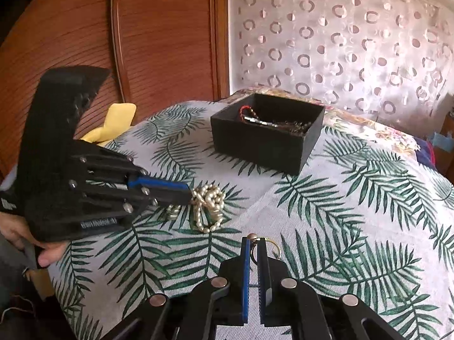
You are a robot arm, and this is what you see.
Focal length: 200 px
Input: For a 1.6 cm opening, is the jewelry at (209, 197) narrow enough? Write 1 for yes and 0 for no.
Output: 0
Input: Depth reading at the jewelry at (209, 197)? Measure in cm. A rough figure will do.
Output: ~20 cm.
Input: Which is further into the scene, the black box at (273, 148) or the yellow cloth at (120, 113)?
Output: The yellow cloth.
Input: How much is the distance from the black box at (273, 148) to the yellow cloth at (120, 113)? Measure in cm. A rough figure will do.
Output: ~60 cm.
